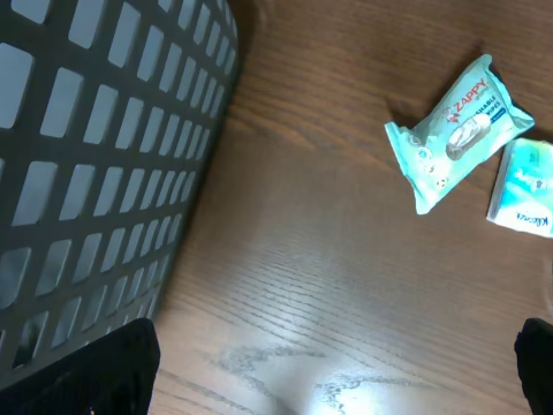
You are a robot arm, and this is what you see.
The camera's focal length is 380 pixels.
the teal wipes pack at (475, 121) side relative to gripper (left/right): right
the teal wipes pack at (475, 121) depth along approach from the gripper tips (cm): 22.6
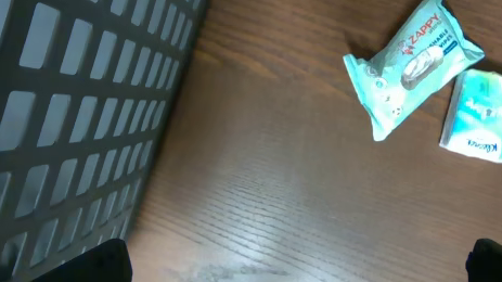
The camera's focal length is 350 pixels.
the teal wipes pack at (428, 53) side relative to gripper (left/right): right
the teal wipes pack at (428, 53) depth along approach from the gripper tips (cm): 22.6
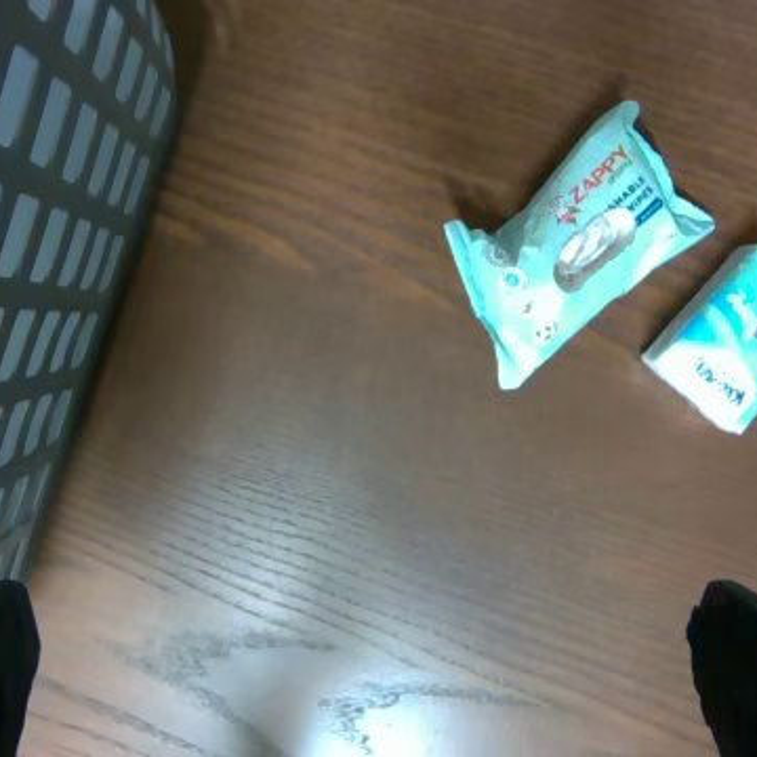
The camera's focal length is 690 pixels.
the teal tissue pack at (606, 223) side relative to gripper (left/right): right
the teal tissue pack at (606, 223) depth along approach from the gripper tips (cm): 22.7
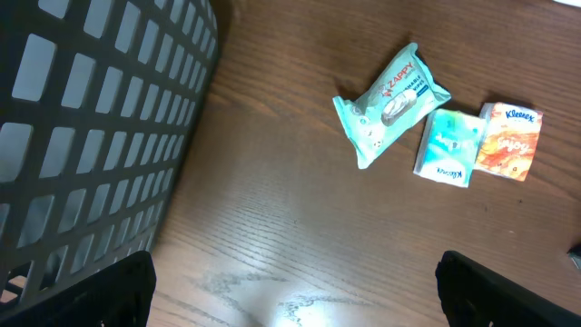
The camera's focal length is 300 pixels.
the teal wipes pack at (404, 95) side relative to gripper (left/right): right
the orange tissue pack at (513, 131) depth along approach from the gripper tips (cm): 21.1
